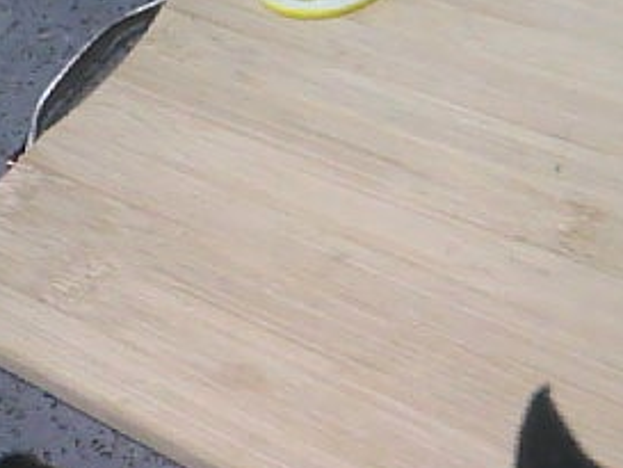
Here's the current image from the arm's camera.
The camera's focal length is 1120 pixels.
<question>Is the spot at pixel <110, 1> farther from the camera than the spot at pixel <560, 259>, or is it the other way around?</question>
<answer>the spot at pixel <110, 1></answer>
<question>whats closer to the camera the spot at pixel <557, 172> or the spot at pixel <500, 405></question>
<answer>the spot at pixel <500, 405></answer>
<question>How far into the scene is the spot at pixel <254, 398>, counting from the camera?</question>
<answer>about 32.9 cm</answer>
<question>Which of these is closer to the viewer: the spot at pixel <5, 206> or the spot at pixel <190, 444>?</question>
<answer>the spot at pixel <190, 444></answer>
